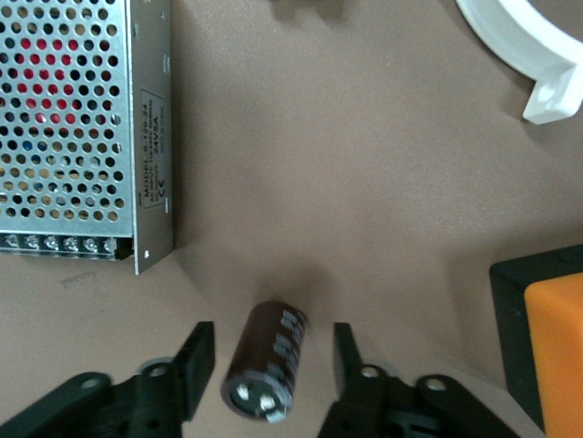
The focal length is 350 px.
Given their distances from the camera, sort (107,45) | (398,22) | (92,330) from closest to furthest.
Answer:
(107,45) < (398,22) < (92,330)

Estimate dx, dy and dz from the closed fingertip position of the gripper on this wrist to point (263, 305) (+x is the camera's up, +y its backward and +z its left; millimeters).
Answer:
(23, -6, 4)

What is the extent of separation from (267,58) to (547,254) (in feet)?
0.526

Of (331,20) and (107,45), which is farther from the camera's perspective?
(331,20)

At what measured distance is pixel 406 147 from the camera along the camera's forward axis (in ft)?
0.539

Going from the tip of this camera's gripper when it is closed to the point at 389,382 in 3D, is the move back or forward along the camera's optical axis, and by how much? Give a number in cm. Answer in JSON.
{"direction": "back", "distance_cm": 5.1}

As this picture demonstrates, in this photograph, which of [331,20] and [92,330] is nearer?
[331,20]

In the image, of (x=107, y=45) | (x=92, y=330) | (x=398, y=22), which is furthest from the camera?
(x=92, y=330)

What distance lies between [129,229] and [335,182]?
92 millimetres

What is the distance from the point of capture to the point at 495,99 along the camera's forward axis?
0.159 m

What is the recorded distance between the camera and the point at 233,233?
174mm

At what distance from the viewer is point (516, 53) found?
0.475 feet

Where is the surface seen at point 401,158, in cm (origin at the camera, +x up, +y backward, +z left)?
(3.0, -16.5, -5.0)

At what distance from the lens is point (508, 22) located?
0.136m

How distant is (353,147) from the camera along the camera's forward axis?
165mm

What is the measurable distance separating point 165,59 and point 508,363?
216 mm

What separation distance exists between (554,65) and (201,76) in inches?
5.83

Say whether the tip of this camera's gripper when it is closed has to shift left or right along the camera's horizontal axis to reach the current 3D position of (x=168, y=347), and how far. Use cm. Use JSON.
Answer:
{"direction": "left", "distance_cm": 5.6}

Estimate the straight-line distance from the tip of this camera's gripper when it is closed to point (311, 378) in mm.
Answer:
35

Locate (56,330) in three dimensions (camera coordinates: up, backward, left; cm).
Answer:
(-5.8, -18.7, 12.7)

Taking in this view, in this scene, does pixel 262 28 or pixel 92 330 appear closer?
pixel 262 28

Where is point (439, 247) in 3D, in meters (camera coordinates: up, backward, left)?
(-0.012, -0.171, -0.071)

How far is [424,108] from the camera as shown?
161 millimetres

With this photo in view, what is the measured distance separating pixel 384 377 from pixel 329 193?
8.6 centimetres

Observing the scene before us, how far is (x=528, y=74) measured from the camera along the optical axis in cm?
15.0

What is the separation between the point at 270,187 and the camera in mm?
170
